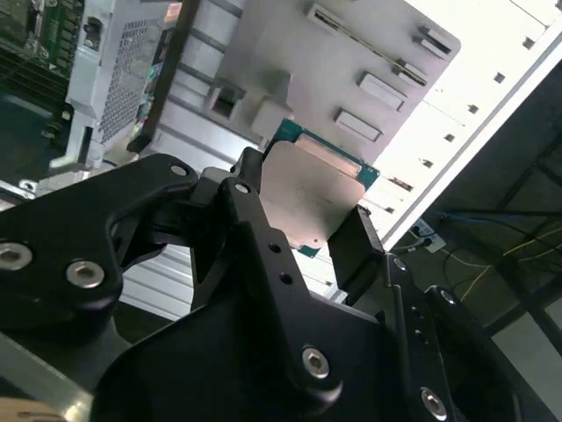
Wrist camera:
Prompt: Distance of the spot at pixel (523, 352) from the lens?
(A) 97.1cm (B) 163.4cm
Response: B

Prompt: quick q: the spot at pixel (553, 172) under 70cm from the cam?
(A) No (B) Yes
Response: A

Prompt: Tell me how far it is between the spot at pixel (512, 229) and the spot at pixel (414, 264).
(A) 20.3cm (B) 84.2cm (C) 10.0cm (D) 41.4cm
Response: D

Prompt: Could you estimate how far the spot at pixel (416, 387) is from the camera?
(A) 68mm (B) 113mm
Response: A

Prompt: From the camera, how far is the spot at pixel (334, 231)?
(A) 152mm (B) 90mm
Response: A

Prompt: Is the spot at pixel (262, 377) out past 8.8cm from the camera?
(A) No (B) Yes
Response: A

